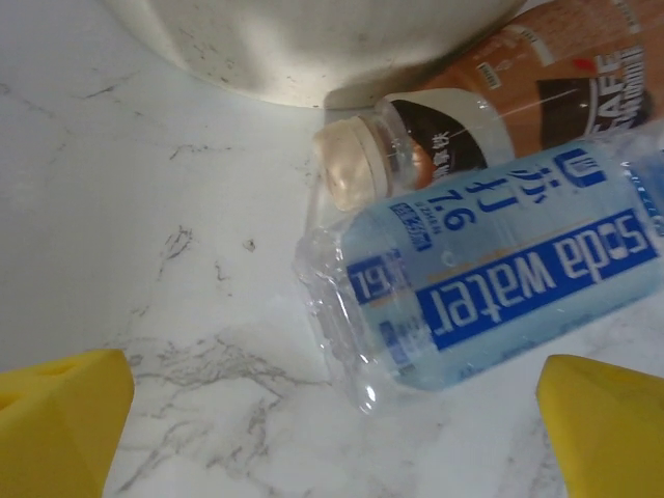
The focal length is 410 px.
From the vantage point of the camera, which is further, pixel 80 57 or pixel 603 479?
pixel 80 57

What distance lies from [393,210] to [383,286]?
2.2 centimetres

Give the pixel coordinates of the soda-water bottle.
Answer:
(498,291)

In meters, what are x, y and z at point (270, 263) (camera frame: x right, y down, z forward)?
(-0.023, 0.006, 0.156)

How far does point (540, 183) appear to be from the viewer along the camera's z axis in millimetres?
117

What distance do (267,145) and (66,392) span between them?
0.12 m

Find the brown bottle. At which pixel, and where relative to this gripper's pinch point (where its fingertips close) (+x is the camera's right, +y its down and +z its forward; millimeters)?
(560, 84), offset (75, -83, 38)

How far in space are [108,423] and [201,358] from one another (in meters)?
0.06

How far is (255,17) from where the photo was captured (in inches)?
4.83

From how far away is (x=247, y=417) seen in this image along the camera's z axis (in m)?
0.14

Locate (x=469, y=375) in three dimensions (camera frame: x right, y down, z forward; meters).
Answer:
(0.035, 0.032, 0.101)

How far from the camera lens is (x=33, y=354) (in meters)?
0.14

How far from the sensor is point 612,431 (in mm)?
70

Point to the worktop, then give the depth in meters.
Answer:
(155, 208), 0.155 meters

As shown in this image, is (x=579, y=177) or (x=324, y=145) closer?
(x=579, y=177)

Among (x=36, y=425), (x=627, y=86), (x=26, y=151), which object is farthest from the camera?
(x=26, y=151)

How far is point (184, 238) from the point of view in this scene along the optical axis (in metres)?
0.15

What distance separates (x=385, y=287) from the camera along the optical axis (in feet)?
0.34

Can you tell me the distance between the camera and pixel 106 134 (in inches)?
6.25

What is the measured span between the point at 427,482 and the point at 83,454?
11.6 cm
